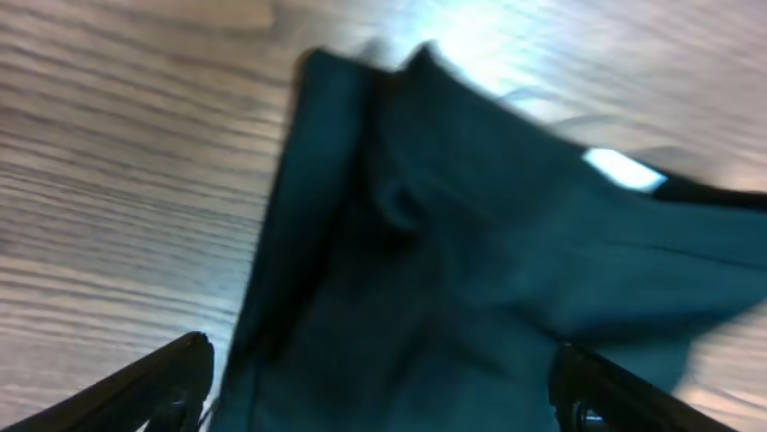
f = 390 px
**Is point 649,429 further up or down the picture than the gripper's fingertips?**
down

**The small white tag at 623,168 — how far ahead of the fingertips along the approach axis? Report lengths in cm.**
9.7 cm

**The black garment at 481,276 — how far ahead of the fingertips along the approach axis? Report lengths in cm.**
8.2 cm

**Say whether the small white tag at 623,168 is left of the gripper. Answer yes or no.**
no

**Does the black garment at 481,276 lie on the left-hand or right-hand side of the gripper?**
right

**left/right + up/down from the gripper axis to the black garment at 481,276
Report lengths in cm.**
right: 4.6 cm and down: 3.4 cm

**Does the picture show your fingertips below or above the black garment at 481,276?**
below

